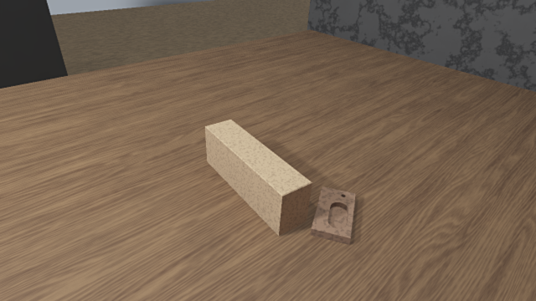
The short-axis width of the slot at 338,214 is 1.8 centimeters.
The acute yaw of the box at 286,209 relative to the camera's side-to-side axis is 54°.
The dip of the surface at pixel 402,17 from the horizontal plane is 90°.
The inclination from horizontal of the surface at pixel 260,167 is 0°.
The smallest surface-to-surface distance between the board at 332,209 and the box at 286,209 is 0.7 centimeters.
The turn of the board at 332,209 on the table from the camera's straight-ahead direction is 15°.
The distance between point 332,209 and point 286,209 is 6.6 centimeters.
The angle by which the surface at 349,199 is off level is 1°.
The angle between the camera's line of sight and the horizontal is 33°.
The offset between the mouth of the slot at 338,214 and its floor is 0.6 centimeters.
